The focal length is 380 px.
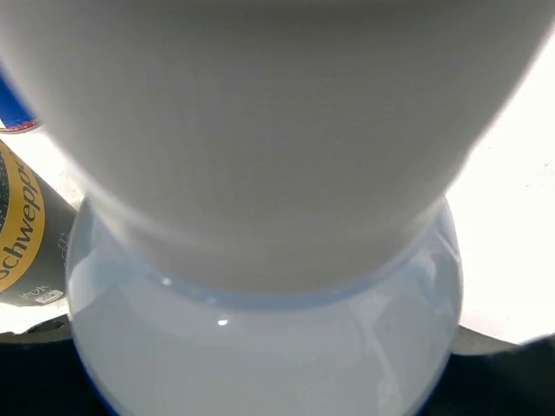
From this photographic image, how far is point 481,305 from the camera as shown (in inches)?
8.84

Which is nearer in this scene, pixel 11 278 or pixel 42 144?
pixel 11 278

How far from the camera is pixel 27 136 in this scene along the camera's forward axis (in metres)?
0.231

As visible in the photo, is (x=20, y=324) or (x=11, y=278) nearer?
(x=11, y=278)

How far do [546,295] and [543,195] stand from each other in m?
0.069

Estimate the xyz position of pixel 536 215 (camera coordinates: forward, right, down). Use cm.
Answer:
(24.9, 17.4, 0.5)

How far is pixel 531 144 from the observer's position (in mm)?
268

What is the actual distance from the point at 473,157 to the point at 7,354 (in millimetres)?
281

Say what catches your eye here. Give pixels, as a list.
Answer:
- white-cap bottle [268, 348]

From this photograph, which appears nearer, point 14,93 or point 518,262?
point 14,93

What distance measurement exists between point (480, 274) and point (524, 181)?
7.9 centimetres

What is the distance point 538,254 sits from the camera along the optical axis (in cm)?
24.0

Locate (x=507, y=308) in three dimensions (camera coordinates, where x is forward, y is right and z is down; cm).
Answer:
(22.6, 14.1, 6.2)

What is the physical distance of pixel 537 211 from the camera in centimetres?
25.0

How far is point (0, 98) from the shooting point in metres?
0.205

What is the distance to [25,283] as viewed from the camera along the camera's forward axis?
0.159m

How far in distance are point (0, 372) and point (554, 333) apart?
0.914ft

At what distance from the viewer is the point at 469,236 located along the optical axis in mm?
239
